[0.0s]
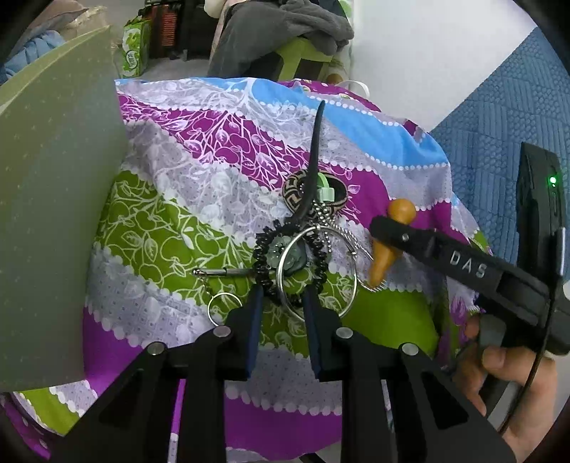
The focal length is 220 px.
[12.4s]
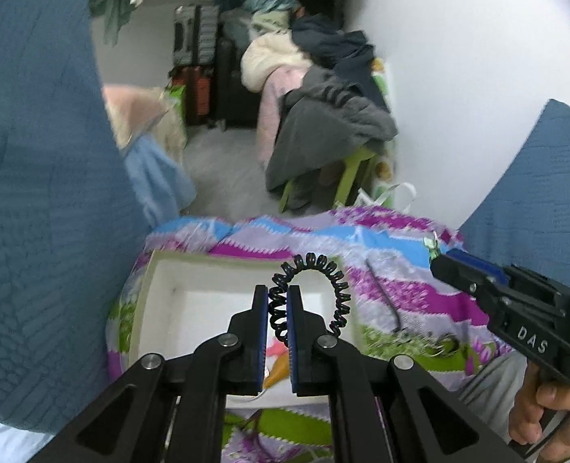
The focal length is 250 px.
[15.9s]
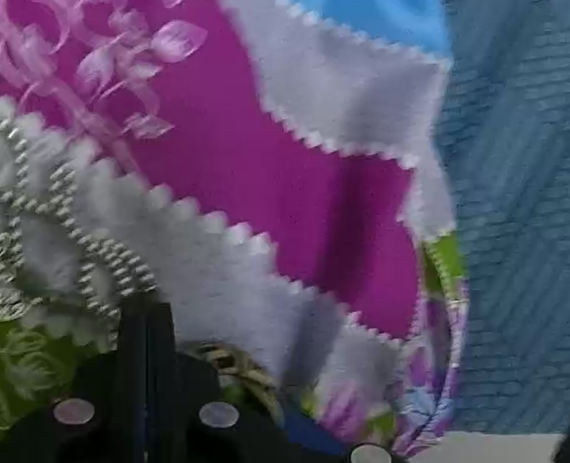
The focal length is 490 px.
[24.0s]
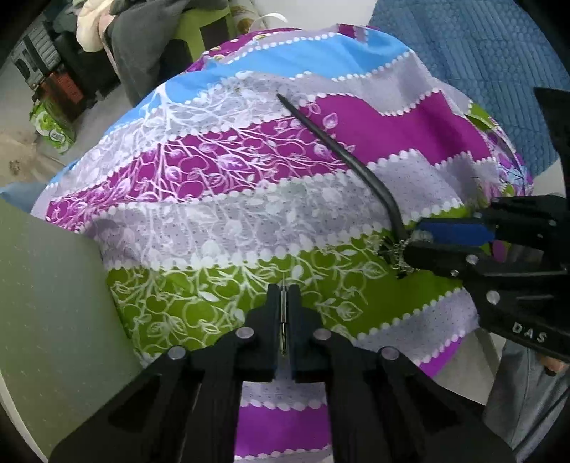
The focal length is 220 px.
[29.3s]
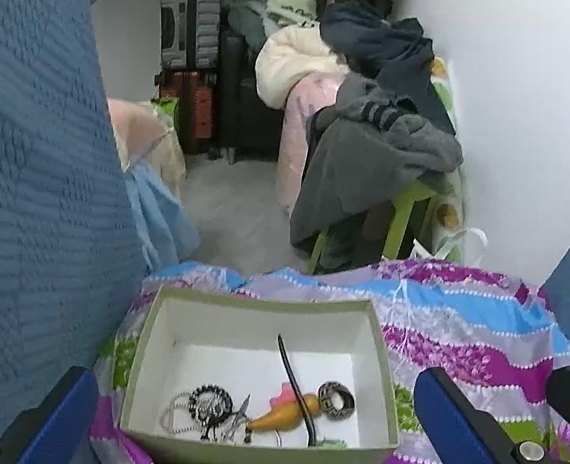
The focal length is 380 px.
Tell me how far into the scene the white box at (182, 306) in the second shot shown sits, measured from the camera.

13.4 inches

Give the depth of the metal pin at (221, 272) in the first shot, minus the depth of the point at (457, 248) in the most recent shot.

-30.2 inches

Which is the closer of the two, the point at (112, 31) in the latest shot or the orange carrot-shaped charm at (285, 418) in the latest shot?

the orange carrot-shaped charm at (285, 418) in the latest shot

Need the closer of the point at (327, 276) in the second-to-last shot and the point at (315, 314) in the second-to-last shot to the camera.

the point at (315, 314) in the second-to-last shot

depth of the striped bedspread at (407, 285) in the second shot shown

16.8 inches

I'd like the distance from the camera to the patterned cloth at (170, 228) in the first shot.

5.0 inches

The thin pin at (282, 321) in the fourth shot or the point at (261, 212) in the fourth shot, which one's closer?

the thin pin at (282, 321) in the fourth shot

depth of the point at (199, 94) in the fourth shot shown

6.5 inches

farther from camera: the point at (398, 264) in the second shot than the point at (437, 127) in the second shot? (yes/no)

no

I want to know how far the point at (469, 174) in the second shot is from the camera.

22.2 inches

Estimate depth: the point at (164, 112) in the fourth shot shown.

6.3 inches

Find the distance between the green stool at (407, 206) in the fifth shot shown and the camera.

35.3 inches

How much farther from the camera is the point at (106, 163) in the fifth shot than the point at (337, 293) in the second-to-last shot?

9.7 inches

